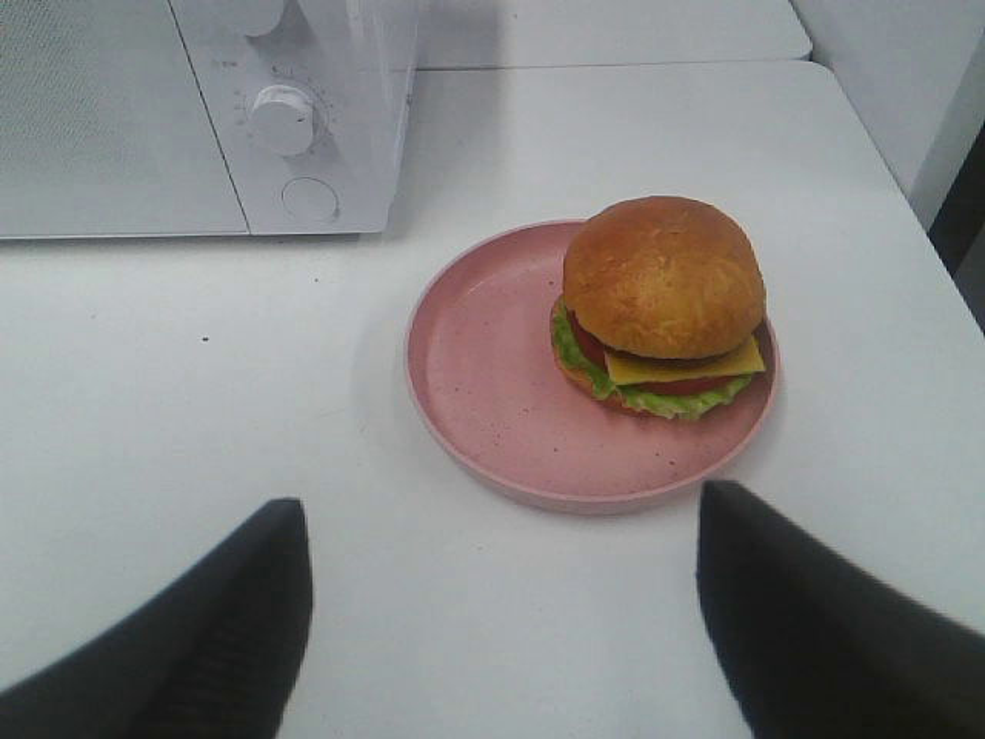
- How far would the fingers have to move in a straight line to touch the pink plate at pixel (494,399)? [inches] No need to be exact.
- About 13 inches.
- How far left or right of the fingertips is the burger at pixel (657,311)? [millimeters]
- I'd say 86 millimeters right.
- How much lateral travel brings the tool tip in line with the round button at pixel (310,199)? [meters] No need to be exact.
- Maybe 0.11 meters left.
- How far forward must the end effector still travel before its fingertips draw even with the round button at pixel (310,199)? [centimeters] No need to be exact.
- About 40 centimeters, forward only.
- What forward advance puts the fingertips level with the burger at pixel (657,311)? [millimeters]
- Estimated 258 millimeters.
